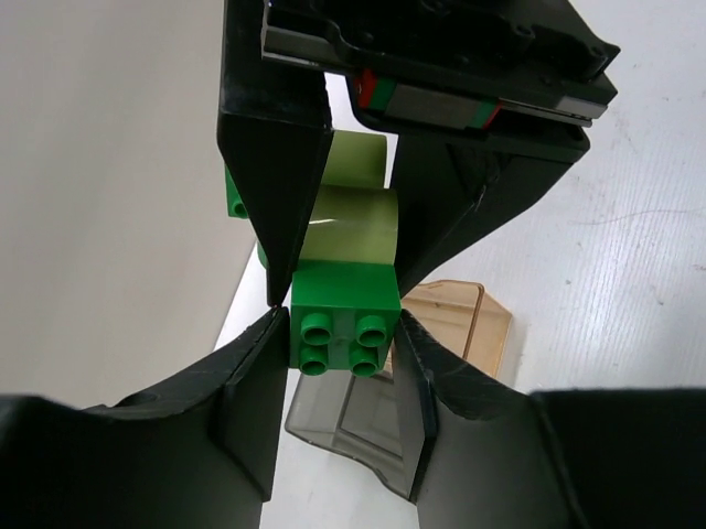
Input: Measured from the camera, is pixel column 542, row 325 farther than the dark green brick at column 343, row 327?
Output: Yep.
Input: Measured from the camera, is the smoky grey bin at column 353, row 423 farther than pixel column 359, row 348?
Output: Yep.
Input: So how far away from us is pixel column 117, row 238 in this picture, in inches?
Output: 20.4 inches.
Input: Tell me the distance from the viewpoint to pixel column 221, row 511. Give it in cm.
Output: 7.6 centimeters.
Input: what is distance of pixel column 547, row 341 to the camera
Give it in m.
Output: 0.334 meters.
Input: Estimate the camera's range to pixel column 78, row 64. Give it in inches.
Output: 18.4 inches.
